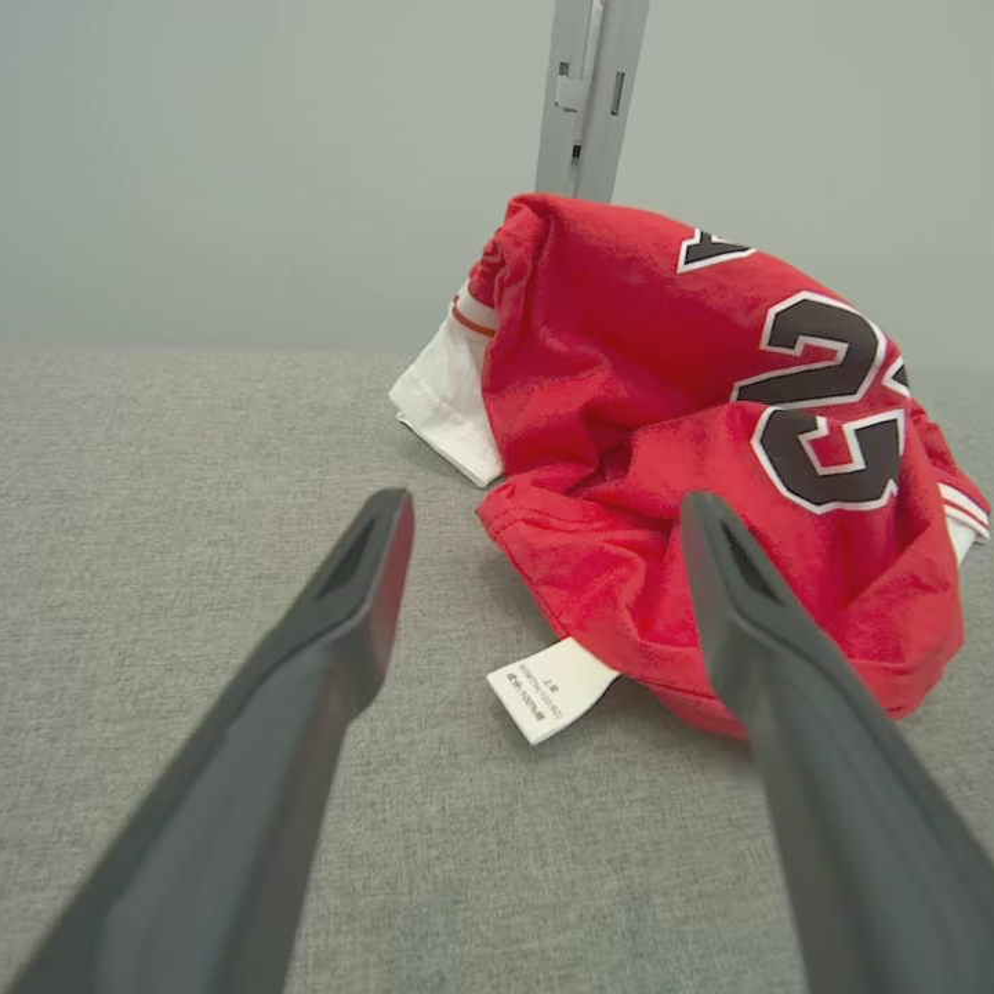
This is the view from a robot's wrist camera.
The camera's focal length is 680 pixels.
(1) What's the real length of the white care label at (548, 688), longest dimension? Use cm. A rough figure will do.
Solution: About 3 centimeters
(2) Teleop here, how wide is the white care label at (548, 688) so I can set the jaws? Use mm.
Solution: About 22 millimeters
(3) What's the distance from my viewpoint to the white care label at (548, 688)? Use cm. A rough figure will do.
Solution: About 20 centimeters
